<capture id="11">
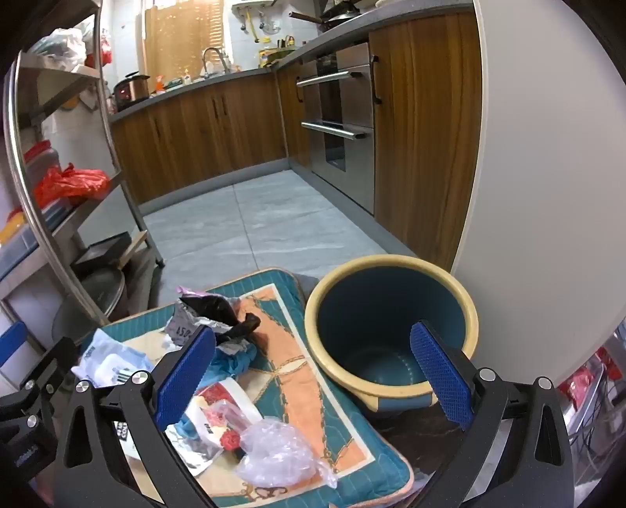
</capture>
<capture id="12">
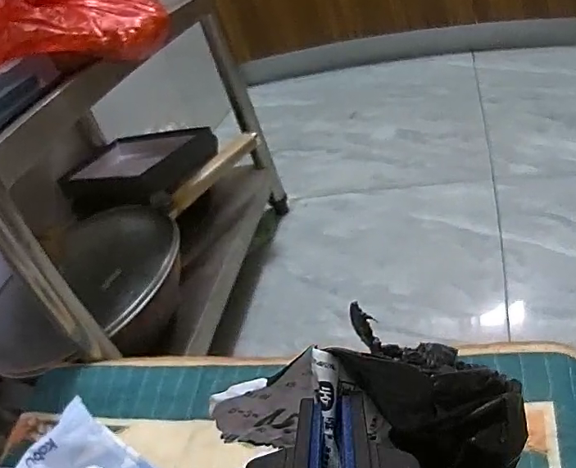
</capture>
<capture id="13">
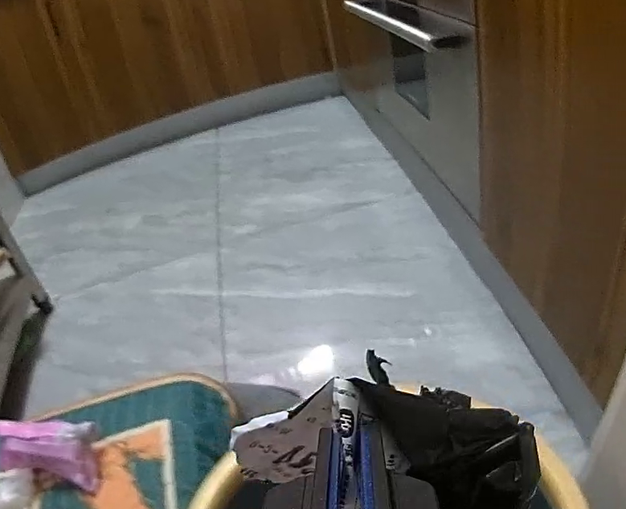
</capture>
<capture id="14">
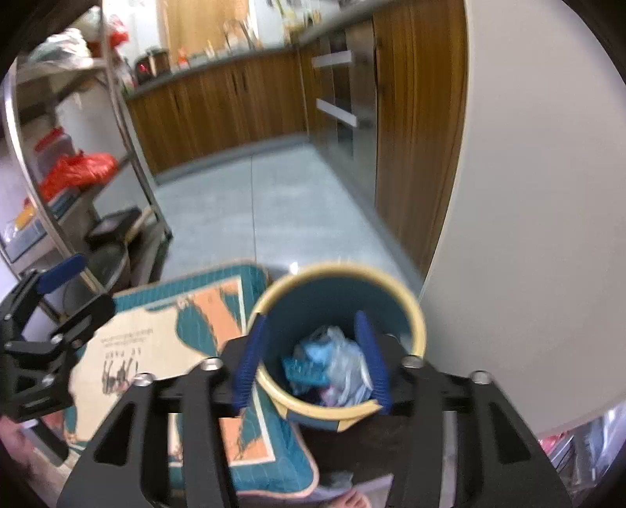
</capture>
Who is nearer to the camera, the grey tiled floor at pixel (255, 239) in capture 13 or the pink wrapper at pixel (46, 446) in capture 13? The pink wrapper
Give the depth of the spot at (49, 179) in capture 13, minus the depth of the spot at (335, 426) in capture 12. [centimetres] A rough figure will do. 149 cm
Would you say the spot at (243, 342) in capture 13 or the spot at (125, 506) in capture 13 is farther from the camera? The spot at (243, 342) in capture 13
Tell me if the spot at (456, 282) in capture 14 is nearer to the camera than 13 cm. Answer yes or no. No
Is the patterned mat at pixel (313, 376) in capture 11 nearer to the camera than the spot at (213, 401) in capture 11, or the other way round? The spot at (213, 401) in capture 11
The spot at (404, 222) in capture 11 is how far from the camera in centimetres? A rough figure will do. 67 cm
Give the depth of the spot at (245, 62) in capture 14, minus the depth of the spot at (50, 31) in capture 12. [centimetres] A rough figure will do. 63 cm
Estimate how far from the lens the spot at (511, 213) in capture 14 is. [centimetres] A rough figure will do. 16 cm
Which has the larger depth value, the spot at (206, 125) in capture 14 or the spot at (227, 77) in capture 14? The spot at (206, 125) in capture 14
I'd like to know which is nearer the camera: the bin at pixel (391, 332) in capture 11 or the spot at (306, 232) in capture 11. The bin at pixel (391, 332) in capture 11
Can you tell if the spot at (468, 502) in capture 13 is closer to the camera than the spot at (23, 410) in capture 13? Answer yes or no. Yes
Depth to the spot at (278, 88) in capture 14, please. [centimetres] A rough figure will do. 127 cm
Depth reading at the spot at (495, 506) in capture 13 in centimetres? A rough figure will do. 12 cm
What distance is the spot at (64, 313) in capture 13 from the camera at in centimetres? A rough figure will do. 97 cm
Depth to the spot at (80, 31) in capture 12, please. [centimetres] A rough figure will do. 47 cm
